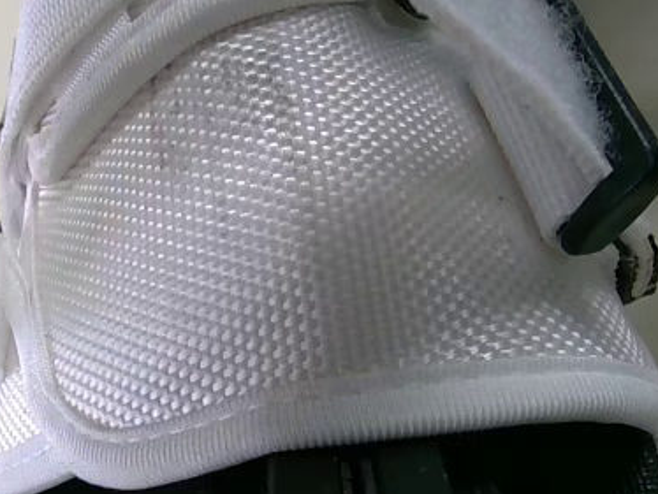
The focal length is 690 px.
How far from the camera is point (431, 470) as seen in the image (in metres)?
0.06

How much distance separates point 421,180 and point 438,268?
10 mm

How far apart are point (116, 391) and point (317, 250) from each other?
0.03m

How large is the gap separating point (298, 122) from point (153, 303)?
2.6cm

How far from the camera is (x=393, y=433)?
6.5cm

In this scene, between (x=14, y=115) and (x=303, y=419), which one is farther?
(x=14, y=115)

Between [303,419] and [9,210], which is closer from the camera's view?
[303,419]

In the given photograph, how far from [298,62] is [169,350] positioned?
36mm

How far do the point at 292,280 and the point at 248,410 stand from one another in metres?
0.01

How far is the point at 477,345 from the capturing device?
0.07m

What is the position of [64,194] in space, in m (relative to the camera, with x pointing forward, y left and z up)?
(0.090, 0.035, 0.007)

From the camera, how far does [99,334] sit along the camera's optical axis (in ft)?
0.26

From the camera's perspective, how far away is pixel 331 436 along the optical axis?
64mm

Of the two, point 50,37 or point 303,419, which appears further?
point 50,37

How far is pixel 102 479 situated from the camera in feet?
0.24

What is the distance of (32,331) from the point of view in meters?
0.09

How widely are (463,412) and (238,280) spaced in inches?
1.03

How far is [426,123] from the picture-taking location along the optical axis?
0.267ft

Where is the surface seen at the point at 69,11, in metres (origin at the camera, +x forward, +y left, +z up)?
(0.088, 0.033, 0.030)

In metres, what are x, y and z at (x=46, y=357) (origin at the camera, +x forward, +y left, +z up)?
(0.082, 0.035, -0.014)

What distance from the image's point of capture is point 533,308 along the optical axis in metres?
0.08
